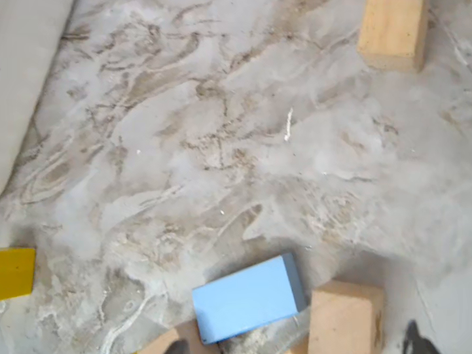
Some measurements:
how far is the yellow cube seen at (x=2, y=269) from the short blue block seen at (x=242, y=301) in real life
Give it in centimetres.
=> 18
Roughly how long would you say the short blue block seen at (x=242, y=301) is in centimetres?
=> 6
